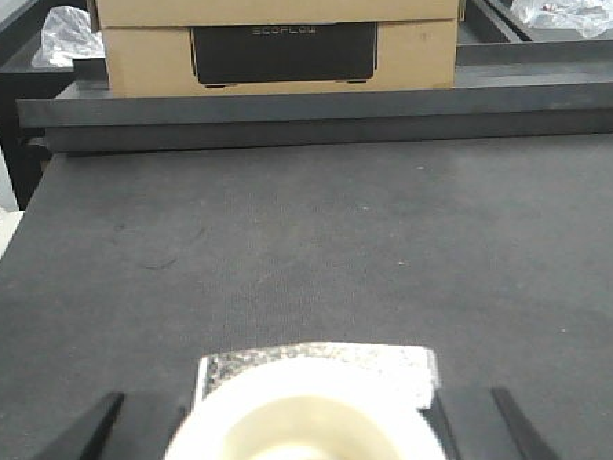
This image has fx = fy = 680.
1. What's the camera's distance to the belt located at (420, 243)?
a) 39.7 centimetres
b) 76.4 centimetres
b
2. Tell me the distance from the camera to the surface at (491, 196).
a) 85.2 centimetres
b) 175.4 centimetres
a
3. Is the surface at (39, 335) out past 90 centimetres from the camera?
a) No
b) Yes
a
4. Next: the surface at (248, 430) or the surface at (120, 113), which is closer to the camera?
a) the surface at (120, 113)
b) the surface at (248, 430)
b
